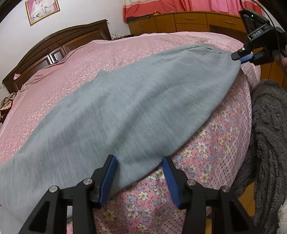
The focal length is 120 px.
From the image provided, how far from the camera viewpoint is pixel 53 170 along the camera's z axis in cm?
10.4

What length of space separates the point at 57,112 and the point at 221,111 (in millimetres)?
264

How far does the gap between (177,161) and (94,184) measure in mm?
80

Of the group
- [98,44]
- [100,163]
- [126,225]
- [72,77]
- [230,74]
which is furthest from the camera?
[98,44]

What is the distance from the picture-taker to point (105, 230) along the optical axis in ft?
0.226

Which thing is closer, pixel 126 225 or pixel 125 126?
pixel 126 225

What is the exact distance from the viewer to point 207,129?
0.129 m

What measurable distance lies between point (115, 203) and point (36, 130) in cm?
18.6

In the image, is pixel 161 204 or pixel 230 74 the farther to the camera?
pixel 230 74

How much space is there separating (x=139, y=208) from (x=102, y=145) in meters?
0.075

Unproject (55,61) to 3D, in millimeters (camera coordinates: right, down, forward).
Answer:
(-1518, -1026, 1536)

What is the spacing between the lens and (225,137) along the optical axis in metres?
0.119

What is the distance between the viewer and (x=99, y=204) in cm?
5.6

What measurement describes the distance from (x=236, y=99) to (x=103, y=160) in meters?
0.217

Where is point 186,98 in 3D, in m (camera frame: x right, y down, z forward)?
(0.056, -0.025, 0.150)

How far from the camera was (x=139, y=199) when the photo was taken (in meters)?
0.090

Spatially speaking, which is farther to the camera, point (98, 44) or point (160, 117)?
point (98, 44)

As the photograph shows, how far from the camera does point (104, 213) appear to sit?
81 mm

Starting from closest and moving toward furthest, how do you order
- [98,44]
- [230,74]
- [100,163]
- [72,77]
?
1. [100,163]
2. [230,74]
3. [72,77]
4. [98,44]

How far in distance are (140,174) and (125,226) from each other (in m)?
0.053

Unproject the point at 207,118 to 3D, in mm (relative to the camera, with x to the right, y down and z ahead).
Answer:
(81, 1, 137)

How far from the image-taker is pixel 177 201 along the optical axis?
0.198 feet

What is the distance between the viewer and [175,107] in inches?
5.60
